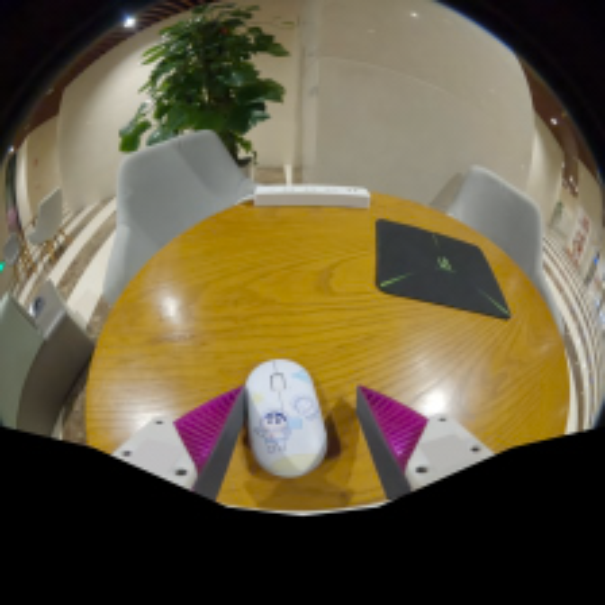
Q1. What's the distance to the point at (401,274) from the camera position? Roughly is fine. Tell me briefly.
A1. Seen from the camera, the point at (401,274) lies at a depth of 32 cm.

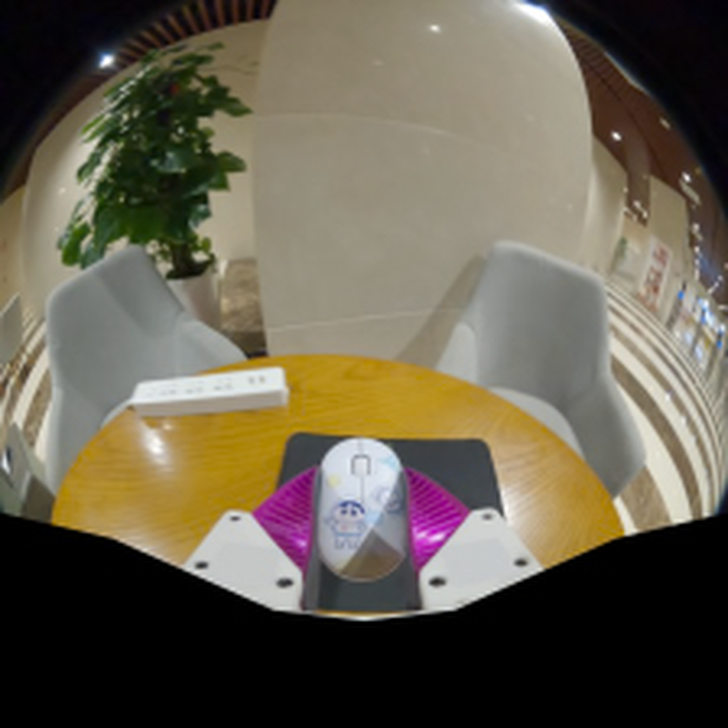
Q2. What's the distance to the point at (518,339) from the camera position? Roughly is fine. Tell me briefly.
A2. Seen from the camera, the point at (518,339) lies at a depth of 84 cm.

